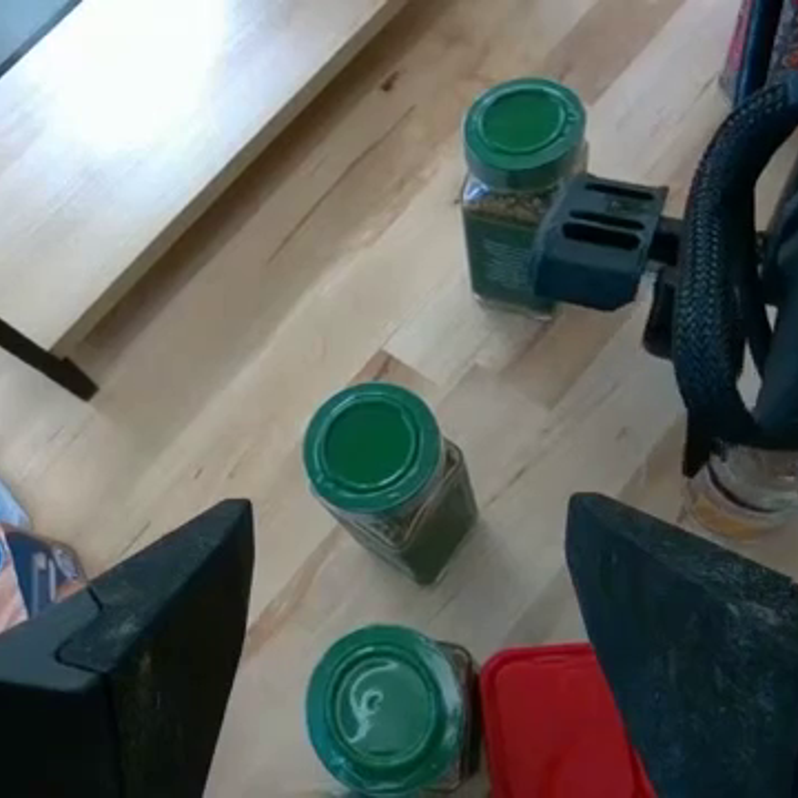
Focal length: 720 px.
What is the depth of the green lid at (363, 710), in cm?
19.7
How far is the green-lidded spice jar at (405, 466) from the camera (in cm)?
23.3
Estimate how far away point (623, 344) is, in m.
0.333
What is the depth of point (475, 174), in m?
0.275
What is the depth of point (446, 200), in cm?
39.0
